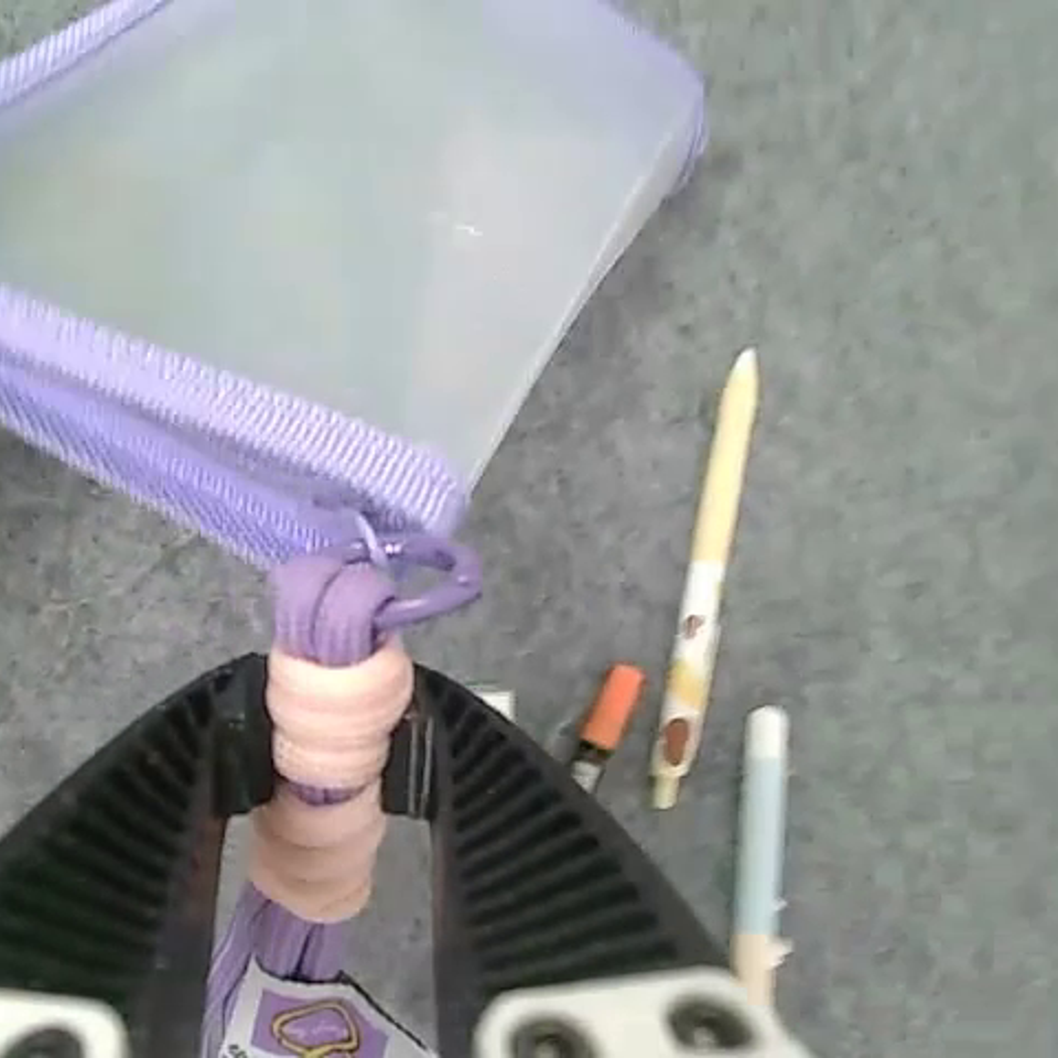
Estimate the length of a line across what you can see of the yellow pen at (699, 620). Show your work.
Physical span ≈ 15.1 cm
Edges: (665, 807), (750, 348)
Span in the image = sqrt((750 - 665)^2 + (807 - 348)^2) = 467 px
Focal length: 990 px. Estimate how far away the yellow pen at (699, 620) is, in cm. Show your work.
Distance from the camera = focal length * physical span / span in the image = 990 * 15.1 / 467 = 32.0 cm
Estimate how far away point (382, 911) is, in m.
0.293
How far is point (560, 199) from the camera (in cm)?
29.5
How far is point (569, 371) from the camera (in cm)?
31.3
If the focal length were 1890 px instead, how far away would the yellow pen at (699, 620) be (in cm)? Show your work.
Distance from the camera = focal length * physical span / span in the image = 1890 * 15.1 / 467 = 61.1 cm
